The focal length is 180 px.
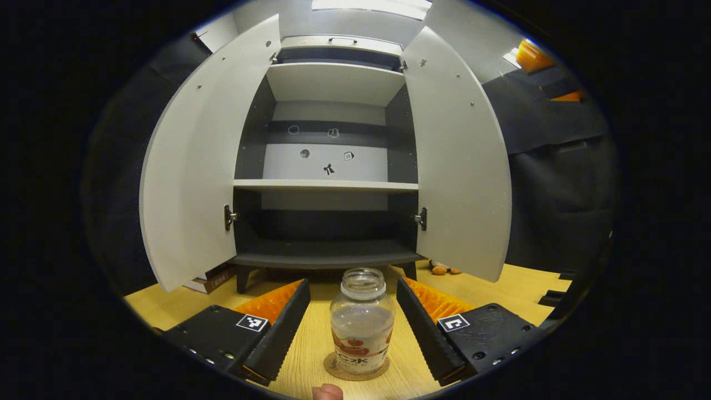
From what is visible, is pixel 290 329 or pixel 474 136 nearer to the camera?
pixel 290 329

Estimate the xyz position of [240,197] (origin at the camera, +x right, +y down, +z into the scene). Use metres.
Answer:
(-0.283, -0.014, 0.377)

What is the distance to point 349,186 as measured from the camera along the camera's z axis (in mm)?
388

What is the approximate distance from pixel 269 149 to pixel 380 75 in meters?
0.503

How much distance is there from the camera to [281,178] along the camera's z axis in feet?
2.005

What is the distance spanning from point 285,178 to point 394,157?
40.7 cm

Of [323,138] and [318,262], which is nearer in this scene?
[318,262]

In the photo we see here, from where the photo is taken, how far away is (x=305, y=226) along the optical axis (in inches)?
23.91

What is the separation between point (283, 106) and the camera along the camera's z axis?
58.7 cm

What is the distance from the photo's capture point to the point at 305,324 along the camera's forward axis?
27.6 centimetres

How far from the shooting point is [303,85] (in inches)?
19.40

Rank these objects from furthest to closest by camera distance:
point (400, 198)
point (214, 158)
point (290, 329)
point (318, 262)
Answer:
point (400, 198) > point (318, 262) > point (214, 158) > point (290, 329)

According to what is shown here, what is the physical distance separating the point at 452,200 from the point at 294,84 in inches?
25.73

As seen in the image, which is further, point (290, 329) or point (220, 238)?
point (220, 238)

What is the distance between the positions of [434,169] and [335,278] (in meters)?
0.462

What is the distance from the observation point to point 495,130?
0.186 meters

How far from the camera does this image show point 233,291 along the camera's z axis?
336 mm

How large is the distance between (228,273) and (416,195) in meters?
0.610

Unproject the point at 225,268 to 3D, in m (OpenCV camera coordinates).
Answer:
(-0.388, 0.223, 0.394)

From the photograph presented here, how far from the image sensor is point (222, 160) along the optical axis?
267 mm

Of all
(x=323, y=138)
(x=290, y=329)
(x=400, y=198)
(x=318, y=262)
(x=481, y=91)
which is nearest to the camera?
(x=290, y=329)

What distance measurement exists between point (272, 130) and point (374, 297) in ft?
2.288

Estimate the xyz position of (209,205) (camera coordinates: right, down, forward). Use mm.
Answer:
(-252, 6, 232)
